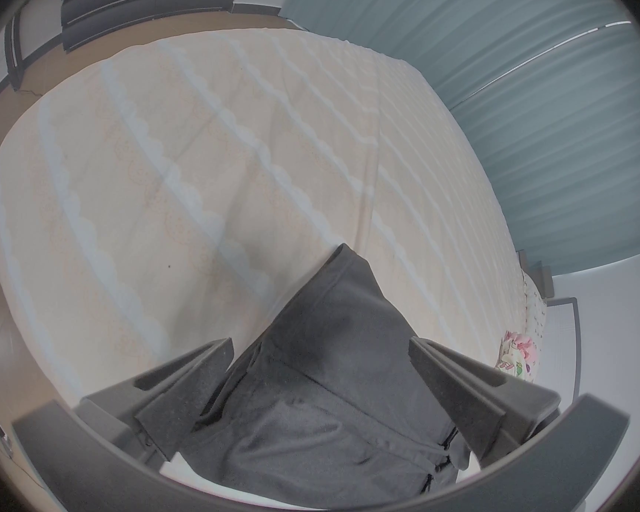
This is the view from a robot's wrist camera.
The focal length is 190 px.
Which of the surface at 192,357 or the surface at 307,229 is the shorter distance from the camera?
the surface at 192,357
Which of the surface at 408,185 or the surface at 273,225 is the shorter distance from the camera?
the surface at 273,225
Which of the surface at 463,110 or the surface at 449,128 is the shorter distance from the camera?
the surface at 449,128
So how far is the surface at 449,128 from the surface at 192,357 in centimetres? A rough figure will do.
94 centimetres
distance from camera to the surface at 436,320 in centimetres? A rough figure will do.
25 centimetres
Quick check: how far is the surface at 408,185 from the surface at 307,229 in centimetres? A rough figure will do.
20 centimetres
What is the true 3D distance from the surface at 463,110 to the surface at 436,320 in centimetres? A rough figure will do.
143 centimetres
